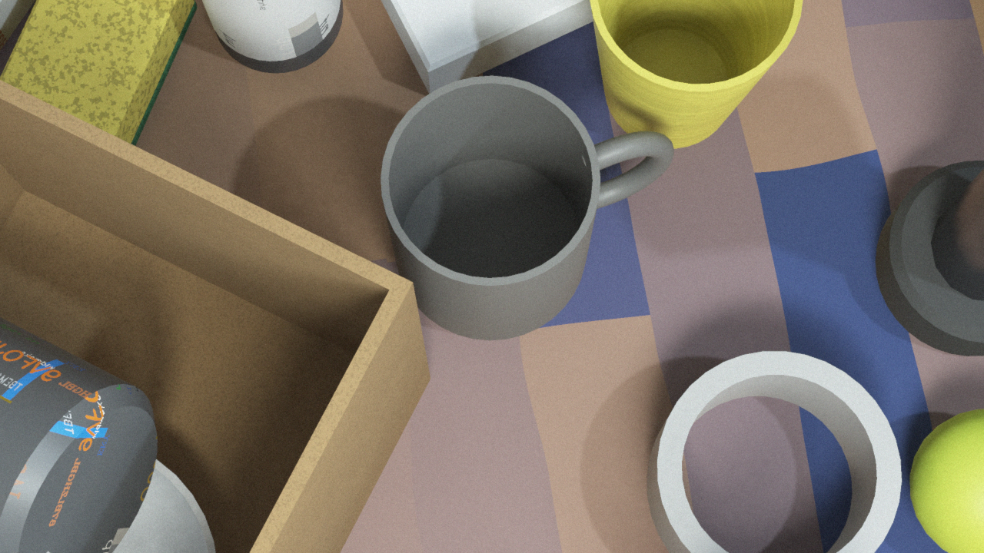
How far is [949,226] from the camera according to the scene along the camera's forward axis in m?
0.685

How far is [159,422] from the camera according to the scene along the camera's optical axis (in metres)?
0.727

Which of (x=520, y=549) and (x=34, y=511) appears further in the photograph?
(x=520, y=549)

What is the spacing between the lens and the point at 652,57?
0.765 m

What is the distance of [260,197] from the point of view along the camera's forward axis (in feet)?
2.474

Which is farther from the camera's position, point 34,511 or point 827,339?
point 827,339

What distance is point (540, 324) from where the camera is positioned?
2.409ft

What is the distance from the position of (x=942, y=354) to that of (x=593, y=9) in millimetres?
217

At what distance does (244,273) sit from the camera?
0.678m

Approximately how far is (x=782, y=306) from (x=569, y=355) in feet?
0.307

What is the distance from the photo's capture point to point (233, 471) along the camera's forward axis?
0.722 meters

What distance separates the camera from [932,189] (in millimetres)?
718

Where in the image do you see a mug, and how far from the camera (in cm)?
(501,202), 74.9 cm

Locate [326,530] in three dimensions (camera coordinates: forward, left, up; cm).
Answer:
(64.7, 6.2, -9.5)

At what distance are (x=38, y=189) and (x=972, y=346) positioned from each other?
1.293ft

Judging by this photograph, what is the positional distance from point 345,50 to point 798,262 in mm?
219

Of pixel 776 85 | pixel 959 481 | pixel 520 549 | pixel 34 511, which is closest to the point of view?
pixel 34 511

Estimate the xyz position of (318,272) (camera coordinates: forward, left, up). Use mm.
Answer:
(600, 60, 1)
